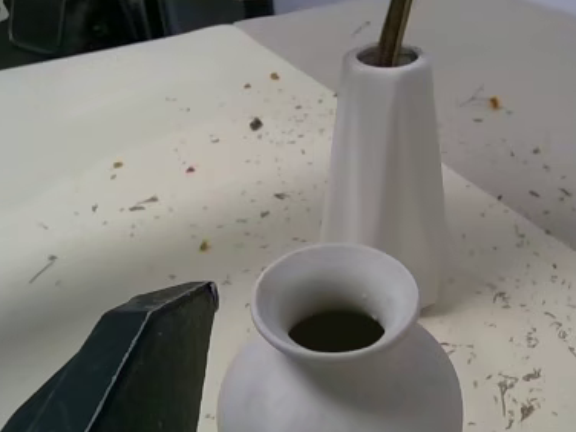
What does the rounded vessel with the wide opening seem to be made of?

It seems to be made of ceramic with a matte finish.

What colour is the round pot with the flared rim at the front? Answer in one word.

White

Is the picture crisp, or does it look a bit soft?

It looks a bit soft, with fine details slightly blurred.

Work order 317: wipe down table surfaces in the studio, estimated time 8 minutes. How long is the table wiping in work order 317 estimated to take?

It is estimated to take 8 minutes.

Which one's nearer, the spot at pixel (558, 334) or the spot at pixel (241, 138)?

The spot at pixel (558, 334), I think.

